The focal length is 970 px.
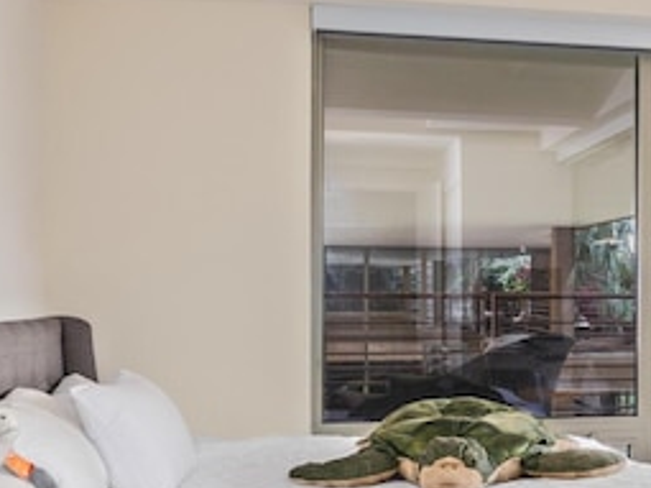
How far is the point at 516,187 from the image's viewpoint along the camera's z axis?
424 centimetres

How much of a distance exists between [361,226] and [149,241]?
85 centimetres

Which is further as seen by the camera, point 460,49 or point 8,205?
point 460,49

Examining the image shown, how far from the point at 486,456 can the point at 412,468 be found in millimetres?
223

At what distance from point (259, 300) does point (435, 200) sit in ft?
2.83

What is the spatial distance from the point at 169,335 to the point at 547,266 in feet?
5.31

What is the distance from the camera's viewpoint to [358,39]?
13.8 ft

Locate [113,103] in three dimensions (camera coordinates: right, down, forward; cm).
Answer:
(-80, -54, 404)

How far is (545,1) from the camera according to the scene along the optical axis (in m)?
3.93

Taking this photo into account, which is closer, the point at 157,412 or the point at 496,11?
the point at 157,412

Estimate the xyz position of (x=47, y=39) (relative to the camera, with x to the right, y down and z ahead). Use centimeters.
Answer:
(-104, -78, 403)

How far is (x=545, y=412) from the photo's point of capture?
13.7ft

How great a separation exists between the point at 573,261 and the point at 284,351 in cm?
133

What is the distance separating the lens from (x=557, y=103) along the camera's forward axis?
4.28m

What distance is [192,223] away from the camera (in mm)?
4019

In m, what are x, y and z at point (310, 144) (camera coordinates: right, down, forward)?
(-0.05, -0.41, 4.08)

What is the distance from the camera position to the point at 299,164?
4.06 metres

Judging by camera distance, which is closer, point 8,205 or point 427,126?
point 8,205

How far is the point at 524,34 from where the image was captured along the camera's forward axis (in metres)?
4.10

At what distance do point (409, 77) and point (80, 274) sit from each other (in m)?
1.56

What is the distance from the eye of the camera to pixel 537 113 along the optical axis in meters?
4.26
